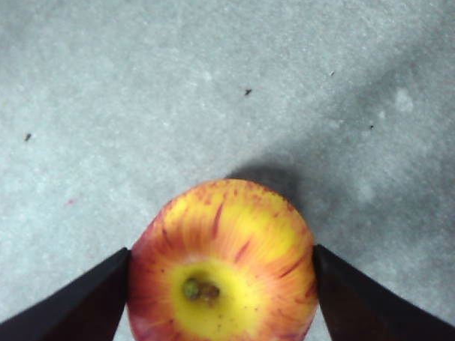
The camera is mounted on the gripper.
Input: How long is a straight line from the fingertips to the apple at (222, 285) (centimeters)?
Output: I estimate 2.2 cm.
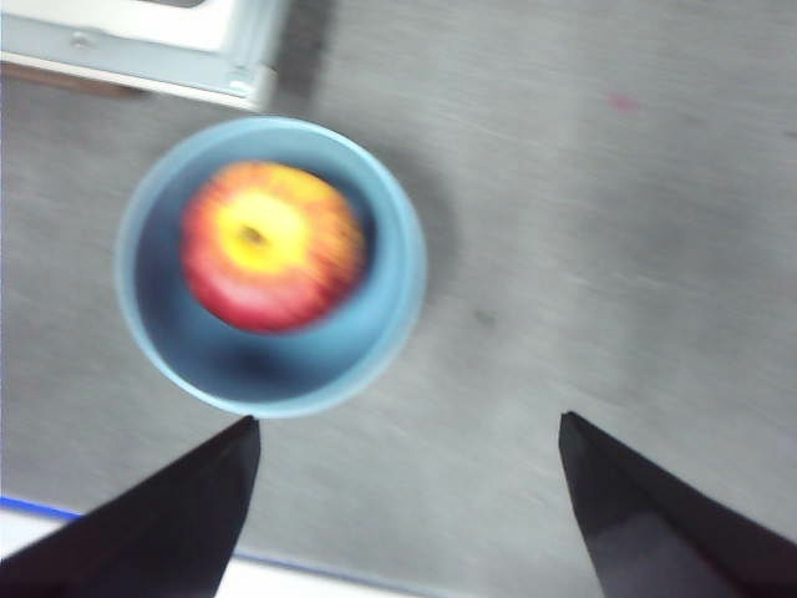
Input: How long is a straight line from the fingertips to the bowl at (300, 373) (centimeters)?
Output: I estimate 13.3 cm.
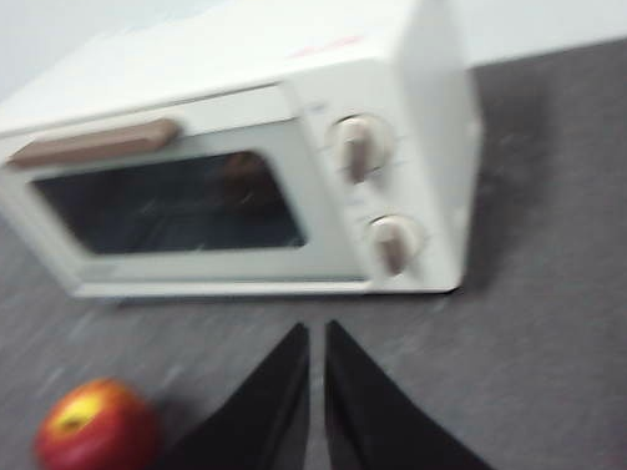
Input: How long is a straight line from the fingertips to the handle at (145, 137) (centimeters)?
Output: I estimate 24.8 cm.
